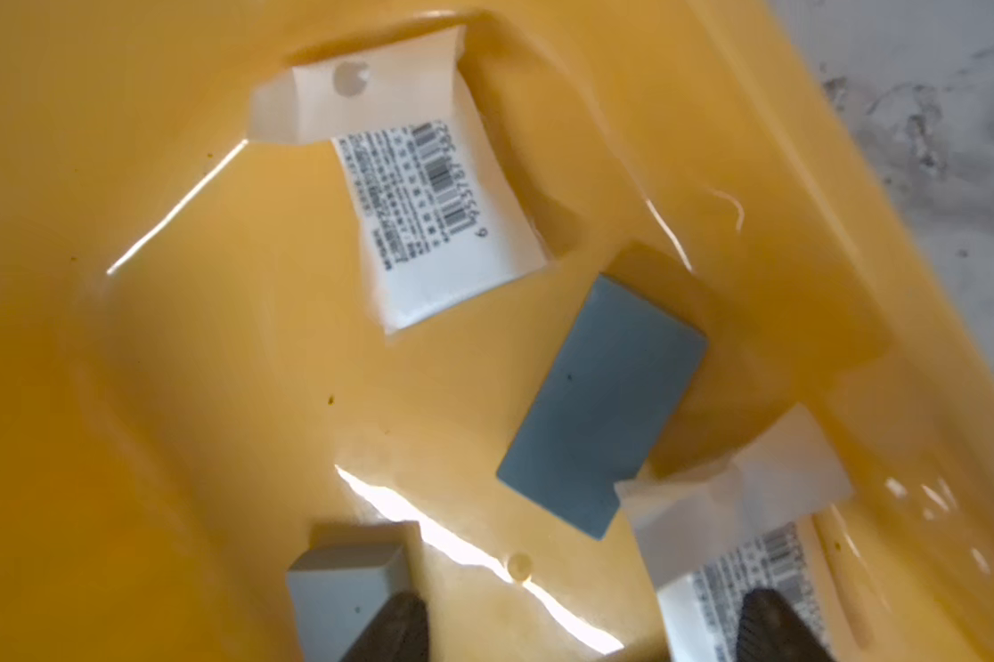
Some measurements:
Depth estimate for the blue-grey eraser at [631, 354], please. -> approximately 0.12m
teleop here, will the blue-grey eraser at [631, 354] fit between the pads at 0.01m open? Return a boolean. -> false
